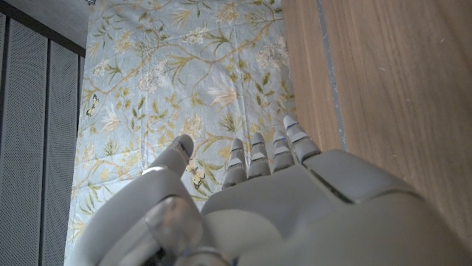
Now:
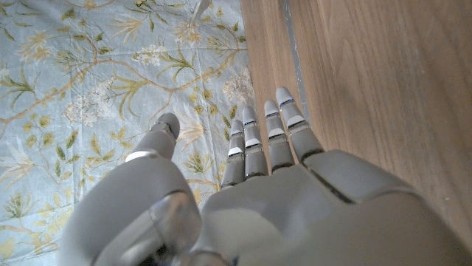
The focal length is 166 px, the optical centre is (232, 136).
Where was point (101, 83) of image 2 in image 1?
[161, 61]
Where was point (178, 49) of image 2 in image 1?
[218, 28]
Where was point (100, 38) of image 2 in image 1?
[162, 29]
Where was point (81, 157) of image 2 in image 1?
[146, 116]
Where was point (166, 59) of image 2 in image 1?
[208, 37]
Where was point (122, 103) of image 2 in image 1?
[174, 75]
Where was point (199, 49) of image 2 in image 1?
[236, 26]
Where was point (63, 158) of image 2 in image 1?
[136, 116]
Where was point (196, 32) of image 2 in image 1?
[234, 11]
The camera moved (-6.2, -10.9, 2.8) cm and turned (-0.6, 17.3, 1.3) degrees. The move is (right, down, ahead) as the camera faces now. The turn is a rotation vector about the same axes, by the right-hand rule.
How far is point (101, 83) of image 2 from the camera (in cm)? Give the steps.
In image 1: (161, 61)
Lens distortion: small, but non-square pixels can throw off triangulation
Depth ~ 46.9 cm
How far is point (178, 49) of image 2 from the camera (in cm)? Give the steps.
In image 1: (218, 28)
Lens distortion: small, but non-square pixels can throw off triangulation
Depth ~ 52.9 cm
